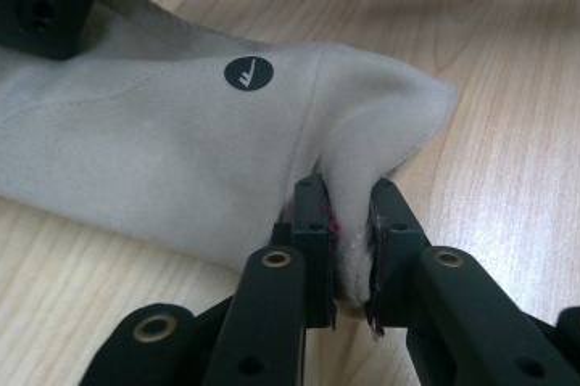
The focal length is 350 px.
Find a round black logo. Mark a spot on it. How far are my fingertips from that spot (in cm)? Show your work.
Where the fingertips would meet: at (341, 213), depth ≈ 11.2 cm
Round black logo: at (248, 73), depth ≈ 12.7 cm
Ahead = object depth - fingertip depth = 12.7 - 11.2 = 1.5 cm
Right of the fingertips ≈ -3.2 cm
Down from the fingertips ≈ -5.0 cm
Distance = sqrt(ahead^2 + right^2 + down^2) = sqrt(1.5^2 + (-3.2)^2 + (-5.0)^2) = 6.1 cm
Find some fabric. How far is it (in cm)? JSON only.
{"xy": [158, 150], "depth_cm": 11.6}
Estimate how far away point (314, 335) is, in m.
0.11
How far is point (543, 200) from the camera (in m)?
0.12
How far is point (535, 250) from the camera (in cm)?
11.2
